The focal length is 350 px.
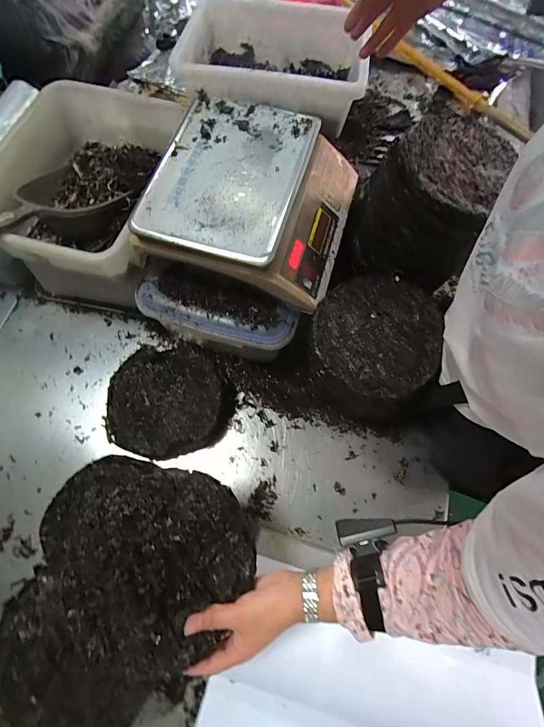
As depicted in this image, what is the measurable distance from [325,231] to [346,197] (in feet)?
0.370

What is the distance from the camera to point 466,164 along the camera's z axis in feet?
1.753

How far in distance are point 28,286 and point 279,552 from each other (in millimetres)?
789

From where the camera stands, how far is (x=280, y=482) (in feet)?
2.265

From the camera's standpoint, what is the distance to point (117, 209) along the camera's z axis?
65.6cm

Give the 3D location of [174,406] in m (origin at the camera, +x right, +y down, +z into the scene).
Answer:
(-0.182, 0.080, 0.658)

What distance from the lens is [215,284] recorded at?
0.626 metres

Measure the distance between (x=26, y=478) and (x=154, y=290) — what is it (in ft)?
1.466

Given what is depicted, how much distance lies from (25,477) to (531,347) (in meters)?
0.829

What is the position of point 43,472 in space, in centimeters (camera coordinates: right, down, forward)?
(-45.0, 21.3, 69.5)

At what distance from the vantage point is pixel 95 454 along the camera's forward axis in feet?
2.302

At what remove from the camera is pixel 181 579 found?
15.56 inches

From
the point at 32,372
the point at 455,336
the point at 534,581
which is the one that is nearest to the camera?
the point at 534,581

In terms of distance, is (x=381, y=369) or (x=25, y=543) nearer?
(x=381, y=369)

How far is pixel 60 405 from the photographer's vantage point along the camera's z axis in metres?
0.736

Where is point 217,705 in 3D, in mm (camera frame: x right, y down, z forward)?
(-90, 560, 586)

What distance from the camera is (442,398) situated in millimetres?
527

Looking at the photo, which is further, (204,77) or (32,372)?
(32,372)

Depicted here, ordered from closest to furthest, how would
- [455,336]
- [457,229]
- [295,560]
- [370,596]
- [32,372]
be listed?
[370,596] → [455,336] → [457,229] → [295,560] → [32,372]

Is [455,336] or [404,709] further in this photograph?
[404,709]

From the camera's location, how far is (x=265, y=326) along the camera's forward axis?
611 mm

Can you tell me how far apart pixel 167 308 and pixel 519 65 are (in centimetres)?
100.5

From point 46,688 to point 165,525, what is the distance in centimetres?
32.6
